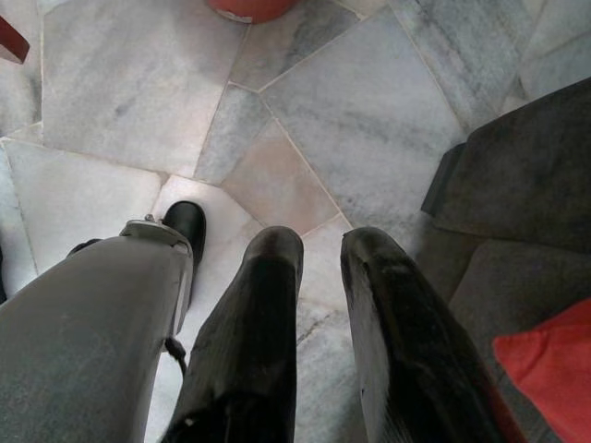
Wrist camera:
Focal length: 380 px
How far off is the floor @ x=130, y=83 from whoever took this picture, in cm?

About 60.0 centimeters

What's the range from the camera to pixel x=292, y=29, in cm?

About 63.0 centimeters

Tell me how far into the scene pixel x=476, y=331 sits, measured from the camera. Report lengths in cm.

About 39.7 centimeters

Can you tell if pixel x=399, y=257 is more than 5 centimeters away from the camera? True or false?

True

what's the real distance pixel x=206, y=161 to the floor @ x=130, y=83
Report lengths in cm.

About 17.1 centimeters

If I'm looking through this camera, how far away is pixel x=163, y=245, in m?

About 0.329 meters

